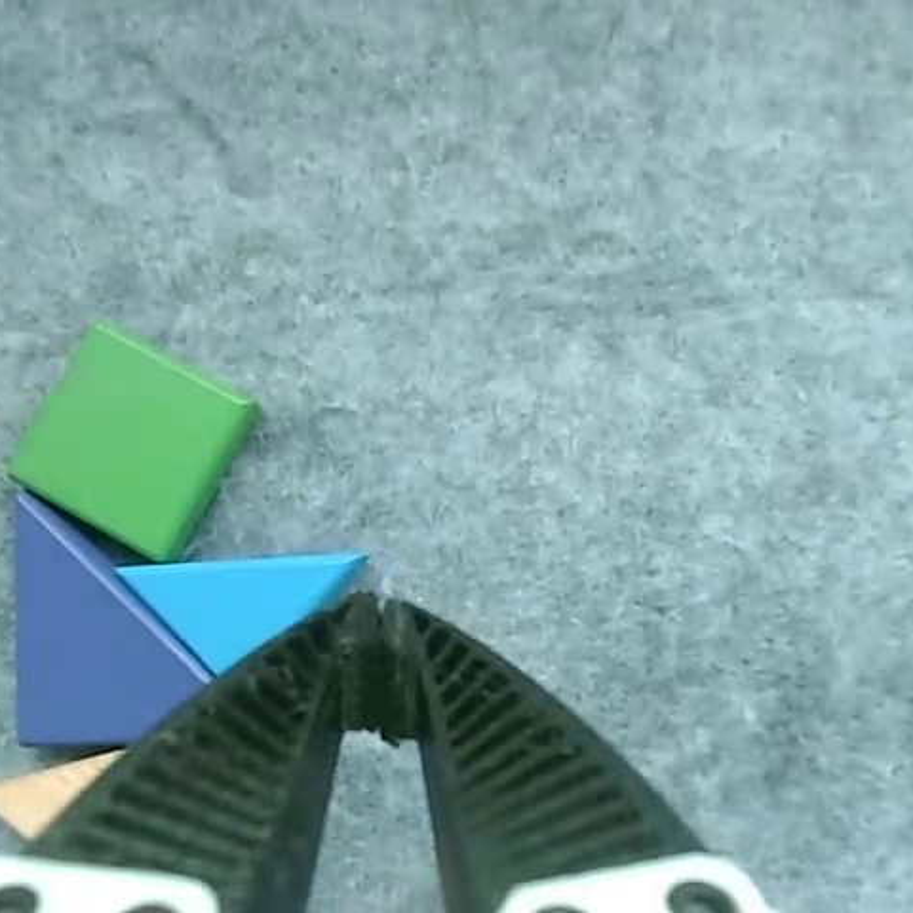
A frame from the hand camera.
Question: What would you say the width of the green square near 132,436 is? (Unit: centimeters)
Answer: About 3.7cm

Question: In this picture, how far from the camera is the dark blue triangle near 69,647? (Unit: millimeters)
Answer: About 157mm

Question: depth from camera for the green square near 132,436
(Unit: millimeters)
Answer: About 161mm

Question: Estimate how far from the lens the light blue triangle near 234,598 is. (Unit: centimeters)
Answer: About 15.5cm

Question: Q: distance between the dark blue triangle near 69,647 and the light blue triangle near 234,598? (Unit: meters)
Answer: About 0.032m

